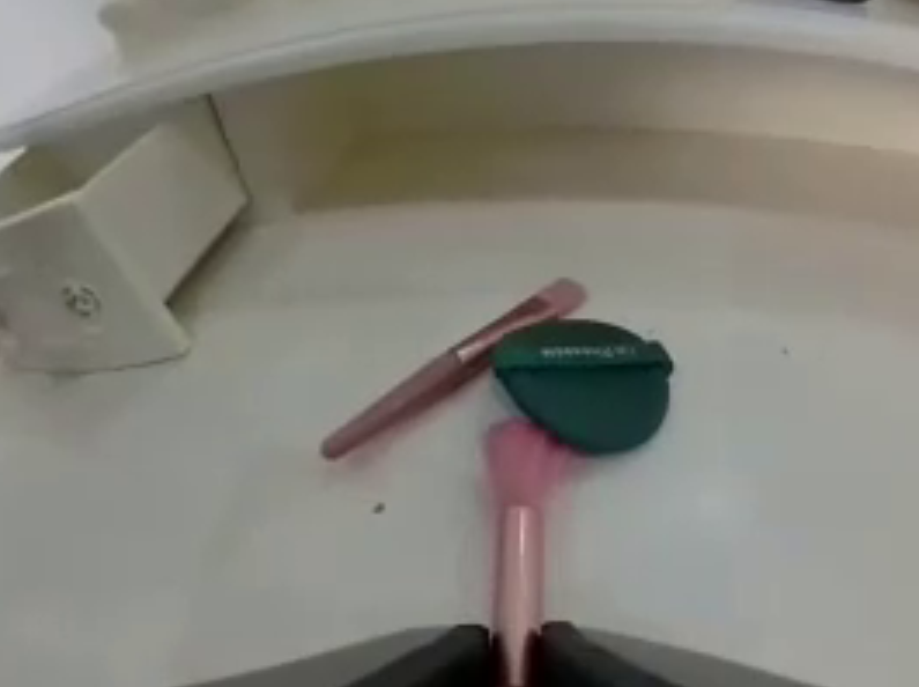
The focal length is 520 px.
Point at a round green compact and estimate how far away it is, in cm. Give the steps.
Pixel: (584, 383)
Edges: (504, 386), (667, 386)
Apparent size = 667 - 504 = 163 px
Actual size ~ 4.8 cm
Distance from the camera = focal length * actual size / apparent size = 520 * 4.8 / 163 = 15.3 cm
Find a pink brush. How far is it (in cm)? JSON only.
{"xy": [459, 362], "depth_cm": 16.6}
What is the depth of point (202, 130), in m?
0.202
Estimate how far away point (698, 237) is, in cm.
20.7
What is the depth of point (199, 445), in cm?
16.2
